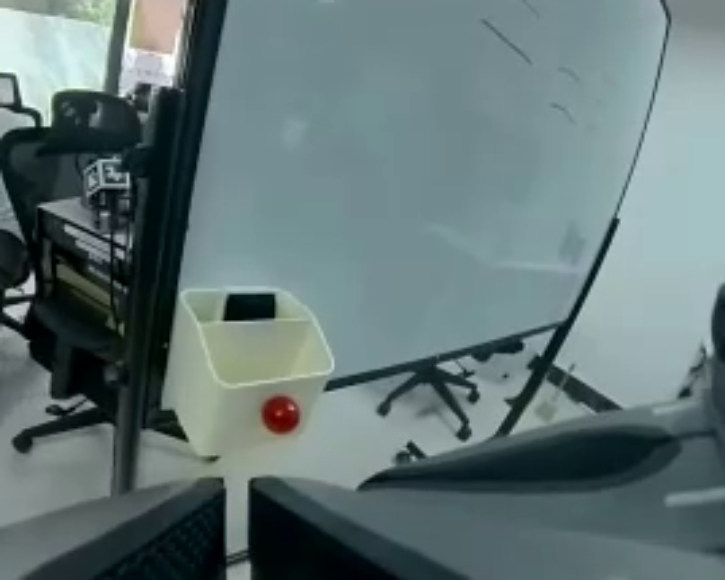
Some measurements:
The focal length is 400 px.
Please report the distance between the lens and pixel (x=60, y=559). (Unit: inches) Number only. 2.0
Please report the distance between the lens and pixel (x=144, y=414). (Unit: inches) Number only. 14.0
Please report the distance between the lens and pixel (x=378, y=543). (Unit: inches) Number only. 2.9
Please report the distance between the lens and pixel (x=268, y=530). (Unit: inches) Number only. 3.7
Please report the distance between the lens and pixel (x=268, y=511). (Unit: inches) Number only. 3.7
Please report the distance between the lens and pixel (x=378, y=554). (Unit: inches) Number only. 2.7
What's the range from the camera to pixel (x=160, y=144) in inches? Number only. 10.0
